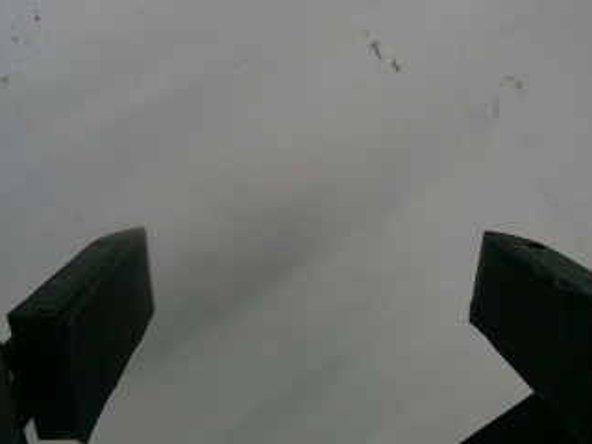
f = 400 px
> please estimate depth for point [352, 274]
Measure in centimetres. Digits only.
16.4
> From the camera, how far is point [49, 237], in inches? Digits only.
5.6
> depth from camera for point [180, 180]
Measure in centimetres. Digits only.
14.9
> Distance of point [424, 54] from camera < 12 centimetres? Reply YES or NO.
NO.
